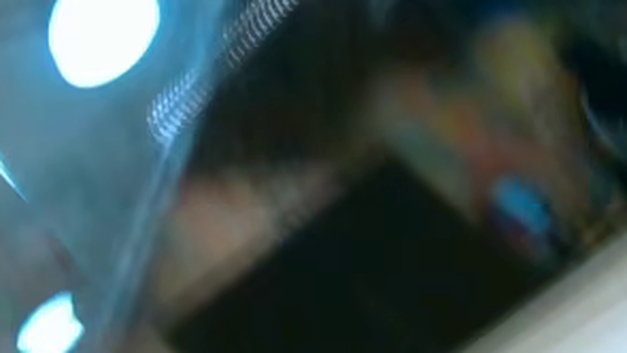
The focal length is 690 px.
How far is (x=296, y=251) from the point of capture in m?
1.172

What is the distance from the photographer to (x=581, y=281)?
584mm

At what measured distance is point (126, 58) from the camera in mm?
669

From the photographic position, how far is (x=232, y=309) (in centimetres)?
120.0
